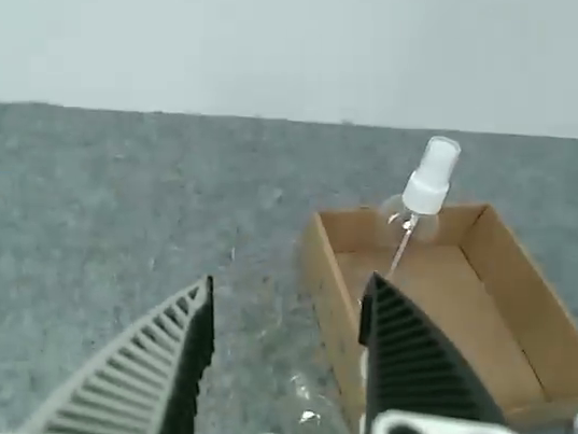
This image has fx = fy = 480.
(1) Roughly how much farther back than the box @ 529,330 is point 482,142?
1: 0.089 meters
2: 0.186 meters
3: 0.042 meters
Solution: 2: 0.186 meters
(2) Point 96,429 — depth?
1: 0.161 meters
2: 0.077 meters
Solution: 2: 0.077 meters
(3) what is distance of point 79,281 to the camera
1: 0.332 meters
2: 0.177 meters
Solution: 1: 0.332 meters
